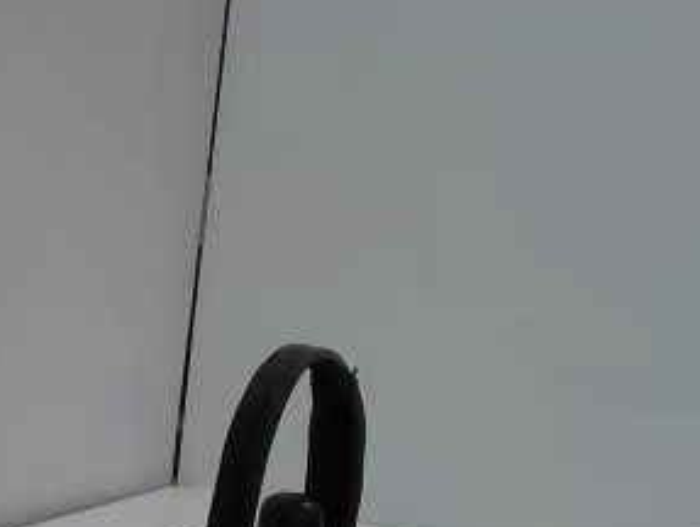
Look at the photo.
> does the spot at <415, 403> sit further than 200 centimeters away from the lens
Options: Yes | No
No
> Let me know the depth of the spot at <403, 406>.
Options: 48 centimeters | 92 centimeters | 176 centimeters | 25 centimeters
92 centimeters
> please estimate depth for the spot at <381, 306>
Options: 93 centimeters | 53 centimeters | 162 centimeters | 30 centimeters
93 centimeters
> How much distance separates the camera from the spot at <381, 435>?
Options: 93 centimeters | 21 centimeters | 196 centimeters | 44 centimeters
93 centimeters
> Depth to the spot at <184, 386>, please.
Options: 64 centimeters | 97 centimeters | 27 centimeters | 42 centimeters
97 centimeters
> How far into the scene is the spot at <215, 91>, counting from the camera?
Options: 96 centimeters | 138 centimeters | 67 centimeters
96 centimeters
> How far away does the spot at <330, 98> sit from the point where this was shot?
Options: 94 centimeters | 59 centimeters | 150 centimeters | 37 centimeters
94 centimeters
